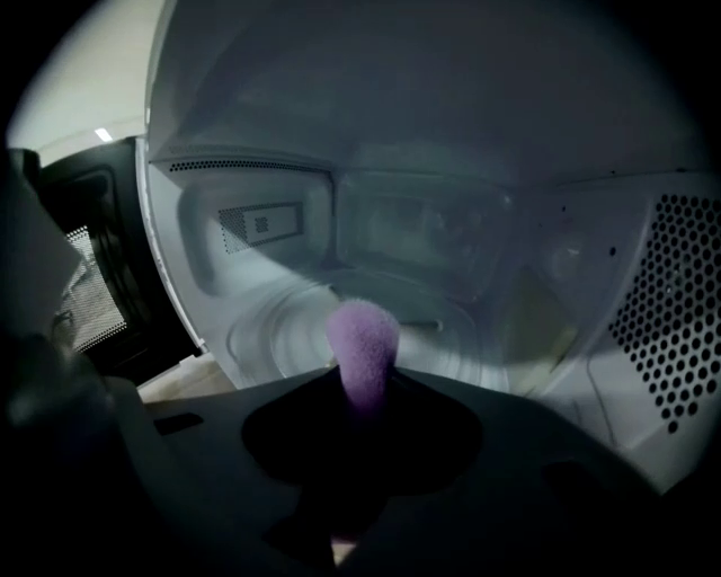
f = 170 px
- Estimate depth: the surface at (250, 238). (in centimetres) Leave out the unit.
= 20.5
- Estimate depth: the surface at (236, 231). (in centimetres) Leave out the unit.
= 18.2
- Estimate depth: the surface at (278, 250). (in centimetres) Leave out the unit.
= 25.5
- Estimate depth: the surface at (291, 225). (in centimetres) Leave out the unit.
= 26.4
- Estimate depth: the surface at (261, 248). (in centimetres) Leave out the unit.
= 22.6
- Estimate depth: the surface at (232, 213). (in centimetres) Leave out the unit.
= 16.9
